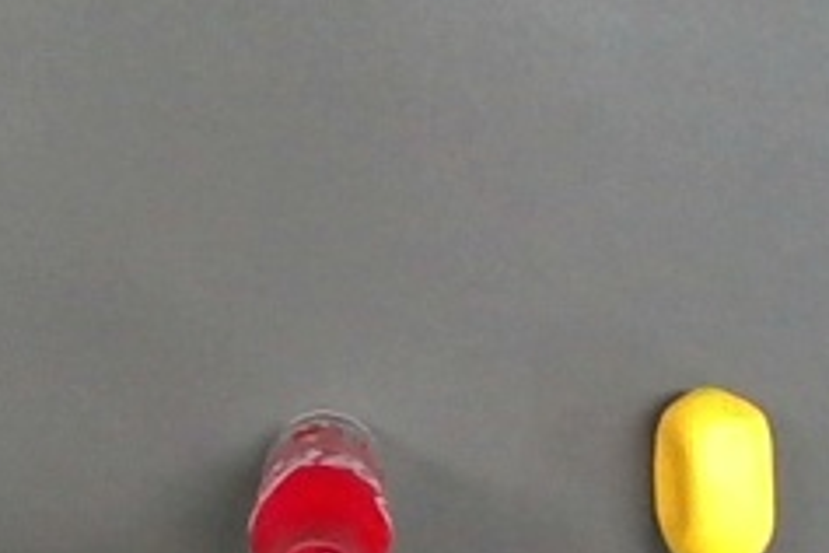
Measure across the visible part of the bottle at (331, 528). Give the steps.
Physical size ≈ 4.9 cm
Opposite edges: (250, 528), (390, 528)
Apparent size = 390 - 250 = 140 px
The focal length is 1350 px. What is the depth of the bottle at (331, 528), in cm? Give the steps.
Distance from the camera = focal length * physical size / apparent size = 1350 * 4.9 / 140 = 47.3 cm
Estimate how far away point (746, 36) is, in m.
0.57
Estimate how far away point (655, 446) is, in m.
0.58
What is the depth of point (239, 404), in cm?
58.7
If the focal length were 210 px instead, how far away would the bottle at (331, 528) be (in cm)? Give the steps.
Distance from the camera = focal length * physical size / apparent size = 210 * 4.9 / 140 = 7.3 cm
